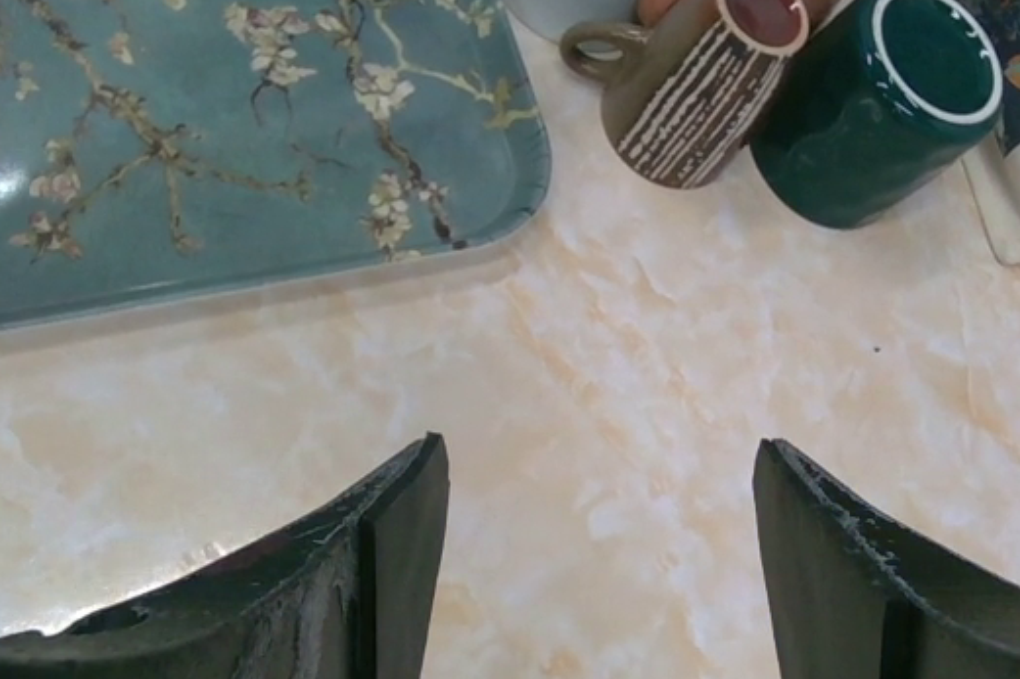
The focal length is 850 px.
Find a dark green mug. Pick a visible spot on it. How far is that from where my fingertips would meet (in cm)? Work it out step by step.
Where the fingertips would meet: at (602, 461), depth: about 14.9 cm
Dark green mug: at (885, 104), depth: about 34.6 cm
Forward = object depth - fingertip depth = 34.6 - 14.9 = 19.7 cm
Right of the fingertips: about 11.1 cm
Down from the fingertips: about -11.9 cm
Distance = sqrt(forward^2 + right^2 + down^2) = sqrt(19.7^2 + 11.1^2 + (-11.9)^2) = 25.6 cm
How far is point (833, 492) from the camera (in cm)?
11.6
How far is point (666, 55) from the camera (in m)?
0.337
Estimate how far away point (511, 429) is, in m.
0.324
